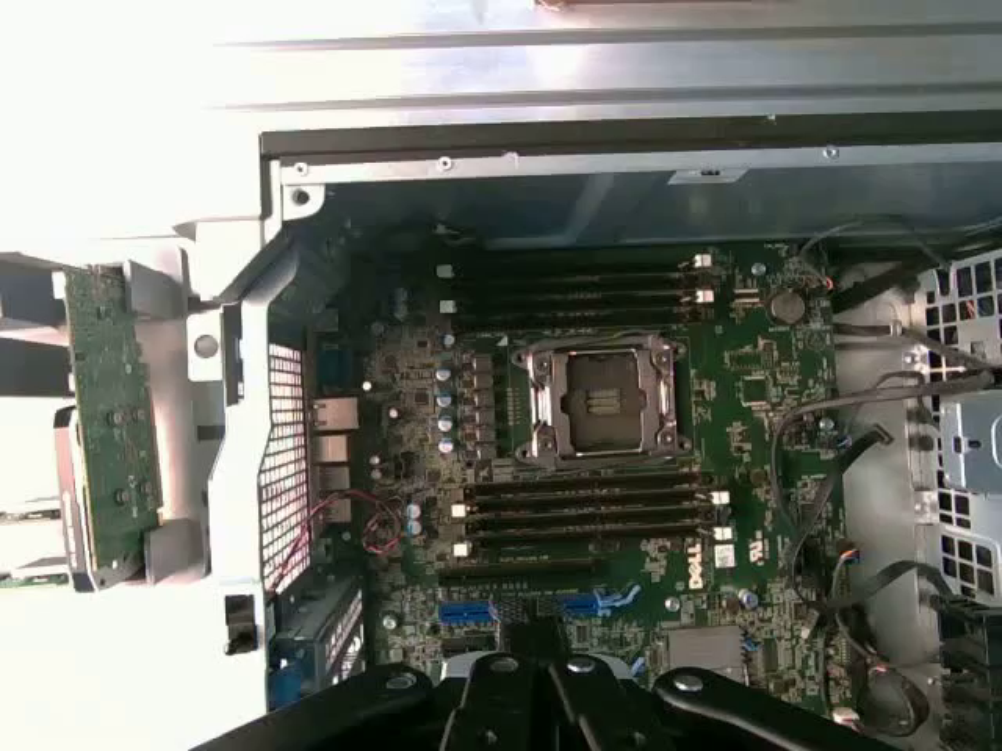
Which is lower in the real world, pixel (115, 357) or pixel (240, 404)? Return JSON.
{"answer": "pixel (115, 357)"}

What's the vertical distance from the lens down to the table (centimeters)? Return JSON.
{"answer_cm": 37.7}

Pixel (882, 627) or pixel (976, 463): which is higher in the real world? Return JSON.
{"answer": "pixel (976, 463)"}

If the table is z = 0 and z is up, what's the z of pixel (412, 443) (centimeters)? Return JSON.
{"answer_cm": 1.7}

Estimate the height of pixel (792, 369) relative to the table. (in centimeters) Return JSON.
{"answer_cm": 1.5}

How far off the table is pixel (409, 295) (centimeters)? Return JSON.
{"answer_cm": 1.9}

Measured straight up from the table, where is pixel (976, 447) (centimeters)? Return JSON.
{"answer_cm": 9.4}

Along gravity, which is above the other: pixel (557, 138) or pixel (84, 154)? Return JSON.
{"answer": "pixel (557, 138)"}

